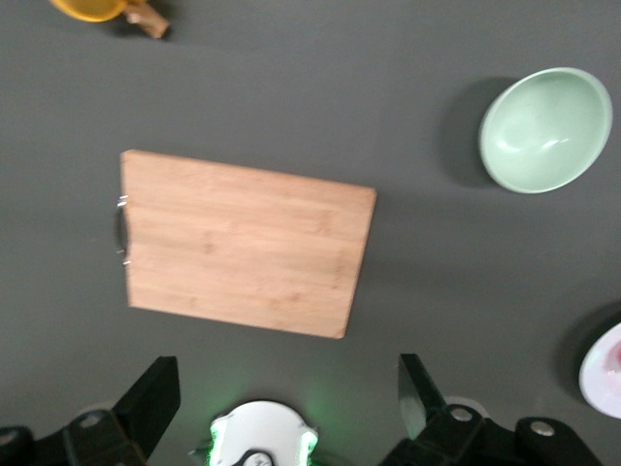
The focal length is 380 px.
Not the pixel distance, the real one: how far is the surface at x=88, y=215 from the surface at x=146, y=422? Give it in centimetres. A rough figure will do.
About 49 centimetres
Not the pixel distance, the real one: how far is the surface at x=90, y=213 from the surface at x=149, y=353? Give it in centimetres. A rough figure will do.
About 25 centimetres
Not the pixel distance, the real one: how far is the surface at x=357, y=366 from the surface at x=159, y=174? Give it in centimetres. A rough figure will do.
About 42 centimetres
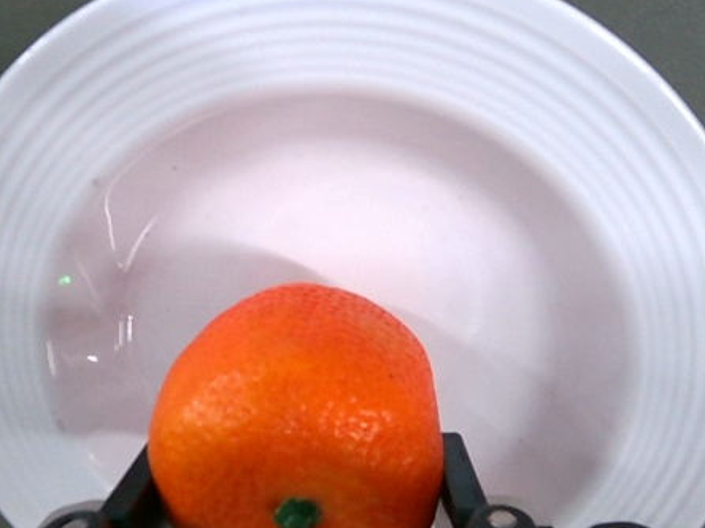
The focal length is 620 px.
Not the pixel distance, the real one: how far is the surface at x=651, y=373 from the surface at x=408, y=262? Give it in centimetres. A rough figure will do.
About 7 centimetres
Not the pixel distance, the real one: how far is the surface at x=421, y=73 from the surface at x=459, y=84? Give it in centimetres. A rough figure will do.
About 1 centimetre
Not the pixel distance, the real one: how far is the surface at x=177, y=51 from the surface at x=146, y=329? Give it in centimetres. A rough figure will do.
About 8 centimetres
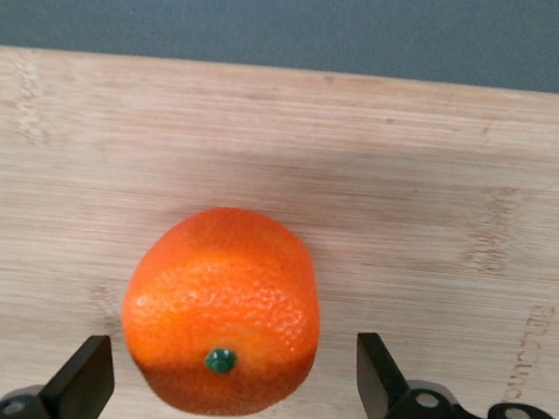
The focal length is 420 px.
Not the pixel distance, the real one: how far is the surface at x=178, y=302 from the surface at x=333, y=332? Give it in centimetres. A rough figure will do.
About 9 centimetres
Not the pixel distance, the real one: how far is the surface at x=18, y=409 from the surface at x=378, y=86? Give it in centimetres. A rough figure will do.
About 15 centimetres
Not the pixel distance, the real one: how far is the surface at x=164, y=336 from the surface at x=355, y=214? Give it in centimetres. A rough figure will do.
About 9 centimetres
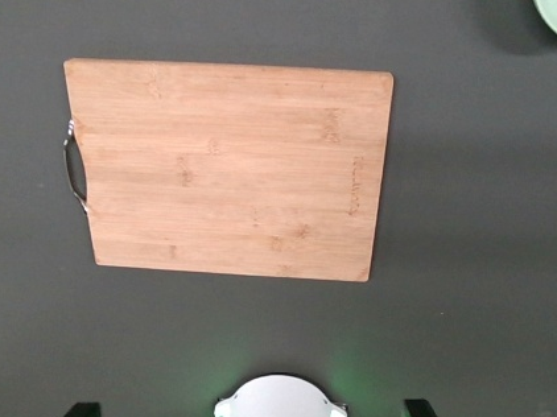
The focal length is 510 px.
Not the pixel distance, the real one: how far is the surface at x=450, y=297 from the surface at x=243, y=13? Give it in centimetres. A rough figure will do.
About 40 centimetres
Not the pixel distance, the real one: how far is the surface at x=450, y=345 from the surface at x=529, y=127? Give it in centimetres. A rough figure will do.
About 29 centimetres
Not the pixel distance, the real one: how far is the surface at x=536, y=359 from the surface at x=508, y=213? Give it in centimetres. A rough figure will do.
About 22 centimetres
